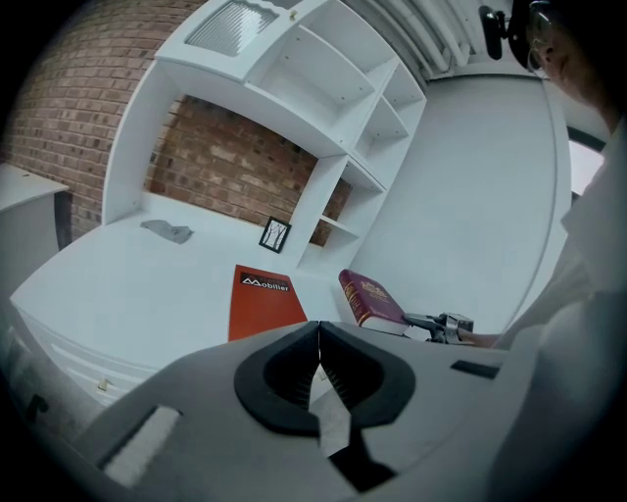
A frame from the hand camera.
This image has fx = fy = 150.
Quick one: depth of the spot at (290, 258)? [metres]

0.633m

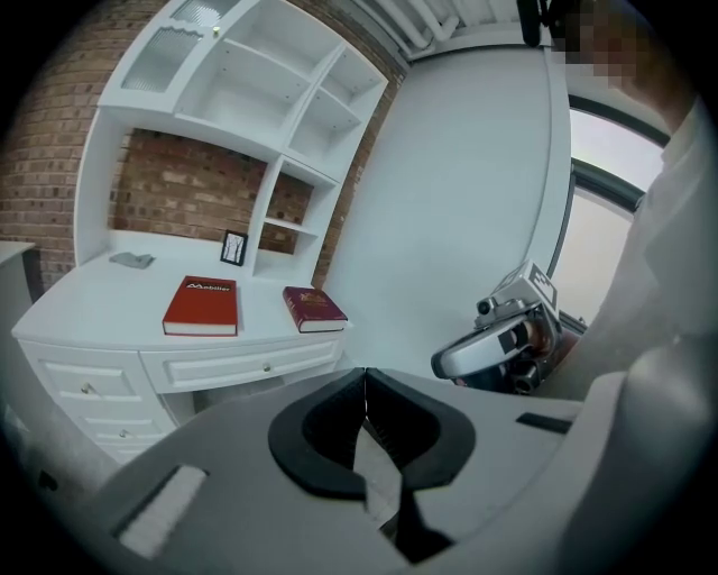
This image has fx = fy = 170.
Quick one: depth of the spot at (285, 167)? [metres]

0.605m

